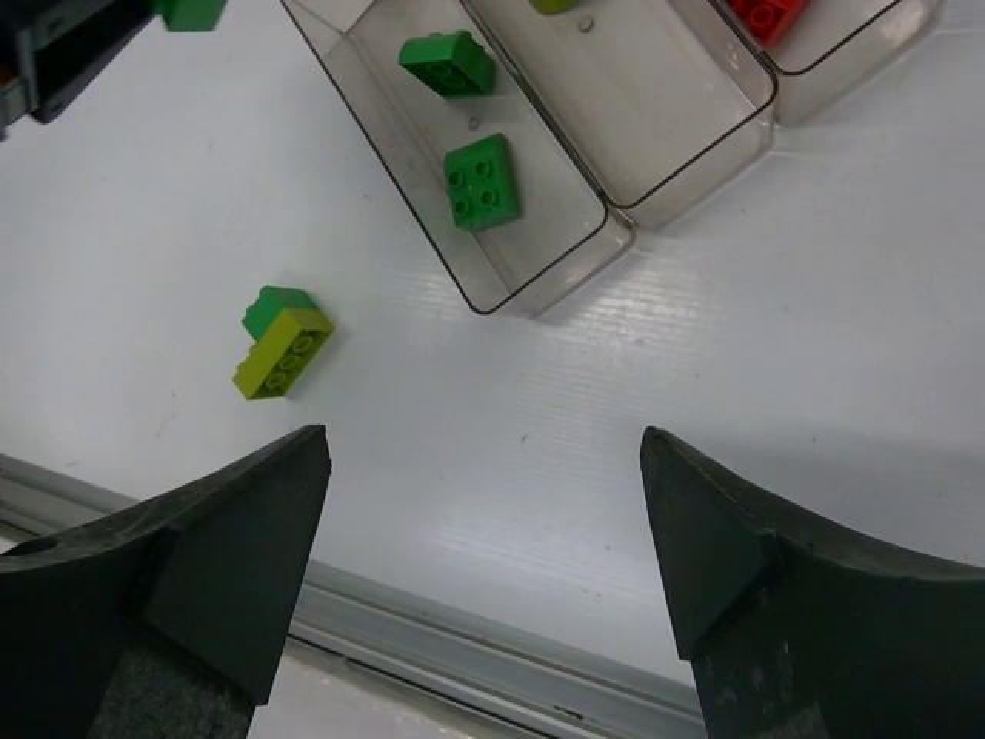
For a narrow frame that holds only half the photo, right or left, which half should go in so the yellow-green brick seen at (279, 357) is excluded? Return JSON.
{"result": "right"}
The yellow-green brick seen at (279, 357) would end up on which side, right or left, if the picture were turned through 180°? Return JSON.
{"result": "right"}
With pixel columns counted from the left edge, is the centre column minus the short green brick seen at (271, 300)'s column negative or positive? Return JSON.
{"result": "positive"}
